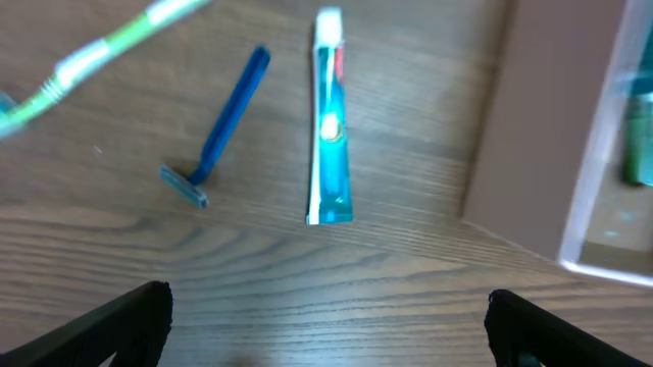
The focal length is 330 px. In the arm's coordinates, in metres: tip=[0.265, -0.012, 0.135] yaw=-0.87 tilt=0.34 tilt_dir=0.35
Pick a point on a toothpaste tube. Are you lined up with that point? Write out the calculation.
Toothpaste tube: pixel (330, 202)
Going straight down, the gripper lands at: (302, 201)
Offset right in the picture ≈ 0.019 m
Offset up in the picture ≈ 0.001 m
Picture right, in the arm's axes = (cos(yaw), sin(yaw)) = (cos(-0.87), sin(-0.87)) = (0.645, -0.764)
Picture up, in the arm's axes = (-sin(yaw), cos(yaw)) = (0.764, 0.645)
Move = offset right * picture right + offset up * picture up = 0.019 * (0.645, -0.764) + 0.001 * (0.764, 0.645) = (0.013, -0.014) m
Goal = tip + move = (0.265, -0.012) + (0.013, -0.014) = (0.278, -0.026) m
Length of the move = sqrt(0.013^2 + (-0.014)^2) = 0.019 m
Lined up (within 0.02 m)? 0.019 < 0.02, so yes
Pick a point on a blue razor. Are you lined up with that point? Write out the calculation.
Blue razor: pixel (185, 184)
Going straight down, the gripper lands at: (302, 201)
Offset right in the picture ≈ -0.079 m
Offset up in the picture ≈ 0.015 m
Picture right, in the arm's axes = (cos(yaw), sin(yaw)) = (cos(-0.87), sin(-0.87)) = (0.645, -0.764)
Picture up, in the arm's axes = (-sin(yaw), cos(yaw)) = (0.764, 0.645)
Move = offset right * picture right + offset up * picture up = -0.079 * (0.645, -0.764) + 0.015 * (0.764, 0.645) = (-0.039, 0.070) m
Goal = tip + move = (0.265, -0.012) + (-0.039, 0.070) = (0.226, 0.058) m
Length of the move = sqrt((-0.039)^2 + 0.070^2) = 0.080 m
Lined up (within 0.02 m)? 0.080 >= 0.02, so no
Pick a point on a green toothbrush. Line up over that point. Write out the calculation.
Green toothbrush: pixel (76, 67)
Going straight down, the gripper lands at: (302, 201)
Offset right in the picture ≈ -0.147 m
Offset up in the picture ≈ 0.091 m
Picture right, in the arm's axes = (cos(yaw), sin(yaw)) = (cos(-0.87), sin(-0.87)) = (0.645, -0.764)
Picture up, in the arm's axes = (-sin(yaw), cos(yaw)) = (0.764, 0.645)
Move = offset right * picture right + offset up * picture up = -0.147 * (0.645, -0.764) + 0.091 * (0.764, 0.645) = (-0.025, 0.171) m
Goal = tip + move = (0.265, -0.012) + (-0.025, 0.171) = (0.240, 0.159) m
Length of the move = sqrt((-0.025)^2 + 0.171^2) = 0.173 m
Lined up already (within 0.02 m)? 0.173 >= 0.02, so no
